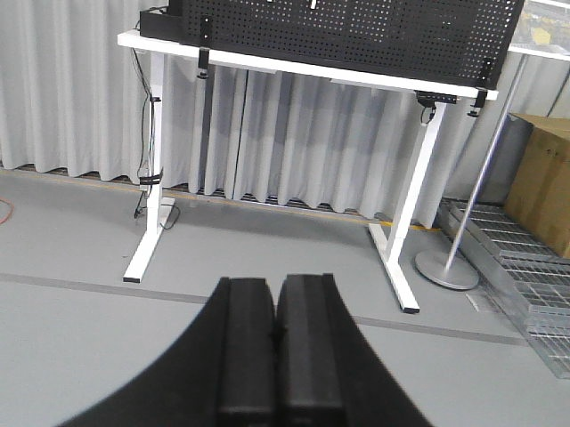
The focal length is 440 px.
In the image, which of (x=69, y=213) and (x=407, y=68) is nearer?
(x=407, y=68)

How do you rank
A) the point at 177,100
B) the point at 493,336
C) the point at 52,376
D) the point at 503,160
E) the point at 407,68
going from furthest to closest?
the point at 503,160, the point at 177,100, the point at 493,336, the point at 407,68, the point at 52,376

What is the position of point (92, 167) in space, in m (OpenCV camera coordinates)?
(-0.951, -0.145, 2.297)

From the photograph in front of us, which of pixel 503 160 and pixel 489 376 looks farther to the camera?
pixel 503 160

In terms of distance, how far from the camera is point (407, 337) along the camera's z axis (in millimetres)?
1554

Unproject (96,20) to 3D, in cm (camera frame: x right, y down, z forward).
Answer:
(-78.6, -77.1, 195.0)

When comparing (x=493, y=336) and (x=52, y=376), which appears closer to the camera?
(x=52, y=376)

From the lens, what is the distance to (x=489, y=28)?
1333mm

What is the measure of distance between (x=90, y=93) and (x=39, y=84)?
0.221 m

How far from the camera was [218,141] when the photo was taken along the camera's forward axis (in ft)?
7.117

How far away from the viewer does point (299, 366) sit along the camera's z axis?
8.6 cm

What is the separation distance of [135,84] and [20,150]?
71.1 cm

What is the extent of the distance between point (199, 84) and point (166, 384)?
2055 mm

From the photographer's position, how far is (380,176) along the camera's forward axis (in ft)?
7.385

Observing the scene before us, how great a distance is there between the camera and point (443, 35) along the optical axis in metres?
1.337

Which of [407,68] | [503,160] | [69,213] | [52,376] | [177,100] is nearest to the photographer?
[52,376]

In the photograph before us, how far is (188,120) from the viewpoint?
215.8 centimetres

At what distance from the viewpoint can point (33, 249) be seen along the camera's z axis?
1.679 metres

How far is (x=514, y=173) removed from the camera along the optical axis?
245.8cm

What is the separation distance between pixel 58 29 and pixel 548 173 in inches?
88.59

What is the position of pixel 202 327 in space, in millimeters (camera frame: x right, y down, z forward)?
(-16, 28, 95)

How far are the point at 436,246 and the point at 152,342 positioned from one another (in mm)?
1469

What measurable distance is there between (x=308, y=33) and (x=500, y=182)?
1.692 meters
